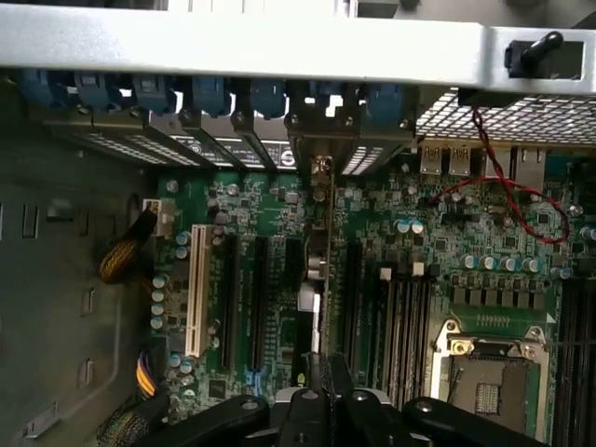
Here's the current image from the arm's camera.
Please verify whether the lens is less than 15 inches from the point at <387, 339>. Yes.
How far away from the viewer does the point at <375, 414> sit? 3.7 inches.
Q: distance between the green motherboard at <484, 241> and the point at <196, 305>? 7.7 inches.
Please estimate how far the point at <48, 284> lies from the point at <553, 139>. 10.5 inches.
Looking at this photo, what's the depth of the green motherboard at <484, 241>? 9.6 inches.
Which is closer: the point at <553, 139>, the point at <196, 305>? The point at <553, 139>.
Let me know the depth of the point at <182, 317>. 9.9 inches.
